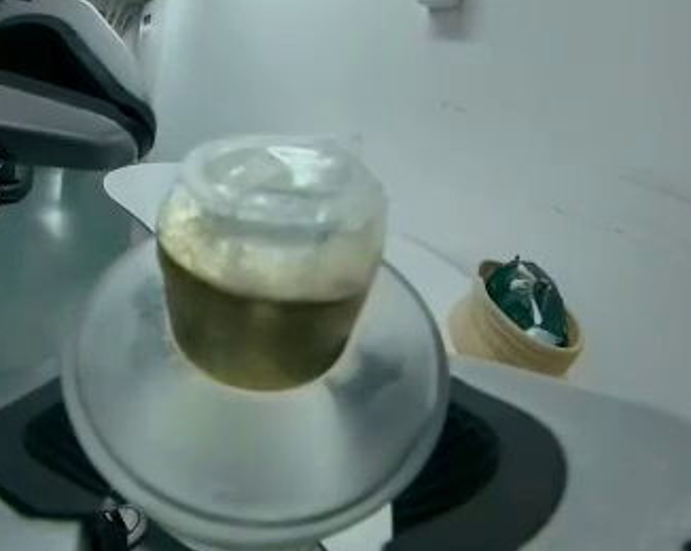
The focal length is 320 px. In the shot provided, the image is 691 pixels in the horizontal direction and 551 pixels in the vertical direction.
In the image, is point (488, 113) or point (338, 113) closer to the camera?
point (488, 113)

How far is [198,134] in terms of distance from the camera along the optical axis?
1690mm

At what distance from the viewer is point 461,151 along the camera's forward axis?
68.1cm

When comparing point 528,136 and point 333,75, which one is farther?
point 333,75

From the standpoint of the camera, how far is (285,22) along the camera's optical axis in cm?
97.6

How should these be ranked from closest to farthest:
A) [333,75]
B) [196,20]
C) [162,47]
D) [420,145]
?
[420,145], [333,75], [196,20], [162,47]

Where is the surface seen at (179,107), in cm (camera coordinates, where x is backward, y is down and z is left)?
(-191.0, -123.7, 120.5)

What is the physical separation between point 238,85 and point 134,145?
59.67 inches

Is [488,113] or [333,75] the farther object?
[333,75]

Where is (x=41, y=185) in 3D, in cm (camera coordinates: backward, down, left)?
(-195.1, -67.7, 271.9)

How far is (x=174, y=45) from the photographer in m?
1.899

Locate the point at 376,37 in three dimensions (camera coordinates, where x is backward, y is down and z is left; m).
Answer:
(-0.744, -0.641, -0.124)

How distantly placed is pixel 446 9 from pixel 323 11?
0.471 metres

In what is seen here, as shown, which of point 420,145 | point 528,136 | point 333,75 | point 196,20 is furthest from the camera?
point 196,20

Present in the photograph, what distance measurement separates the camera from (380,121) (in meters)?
0.805

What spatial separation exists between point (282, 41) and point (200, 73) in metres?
0.961

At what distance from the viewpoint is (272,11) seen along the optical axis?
1014mm

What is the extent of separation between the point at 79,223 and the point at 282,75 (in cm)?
186.3

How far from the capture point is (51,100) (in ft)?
0.217

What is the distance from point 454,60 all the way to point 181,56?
221.4 cm

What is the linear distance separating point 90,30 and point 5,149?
64 millimetres

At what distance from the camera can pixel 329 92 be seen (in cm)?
90.6

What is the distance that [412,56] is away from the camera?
694 millimetres
